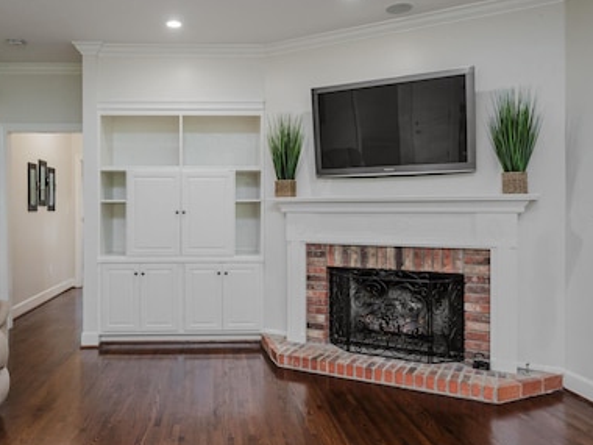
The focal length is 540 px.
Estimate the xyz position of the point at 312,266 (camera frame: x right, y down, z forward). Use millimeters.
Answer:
(125, 368, 4507)

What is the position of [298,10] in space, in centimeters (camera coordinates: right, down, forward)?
(0, -155, 405)

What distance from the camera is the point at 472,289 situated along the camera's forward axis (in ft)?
13.2

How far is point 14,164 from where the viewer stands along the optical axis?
5.70 metres

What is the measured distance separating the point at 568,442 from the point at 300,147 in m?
2.78

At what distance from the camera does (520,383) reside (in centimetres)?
357

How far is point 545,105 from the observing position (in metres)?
3.94

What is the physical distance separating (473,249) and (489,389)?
994 millimetres

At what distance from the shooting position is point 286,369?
4.06 meters

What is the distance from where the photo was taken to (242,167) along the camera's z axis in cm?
489

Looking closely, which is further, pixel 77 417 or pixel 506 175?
pixel 506 175

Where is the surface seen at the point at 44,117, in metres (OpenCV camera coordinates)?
(-2.55, -1.06, 5.22)

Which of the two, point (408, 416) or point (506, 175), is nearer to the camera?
point (408, 416)

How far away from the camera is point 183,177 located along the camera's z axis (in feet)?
15.6

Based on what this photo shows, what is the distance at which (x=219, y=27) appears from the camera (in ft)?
14.2

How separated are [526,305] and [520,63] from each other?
1696mm

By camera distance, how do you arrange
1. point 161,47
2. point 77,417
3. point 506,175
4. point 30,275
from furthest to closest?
point 30,275 → point 161,47 → point 506,175 → point 77,417

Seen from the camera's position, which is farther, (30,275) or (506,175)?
(30,275)

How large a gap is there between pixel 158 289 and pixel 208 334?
2.03 feet

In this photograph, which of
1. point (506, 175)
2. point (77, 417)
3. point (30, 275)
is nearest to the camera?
point (77, 417)

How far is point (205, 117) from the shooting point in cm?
518

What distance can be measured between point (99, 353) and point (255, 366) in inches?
54.8

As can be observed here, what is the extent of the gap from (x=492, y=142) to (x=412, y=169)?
562mm
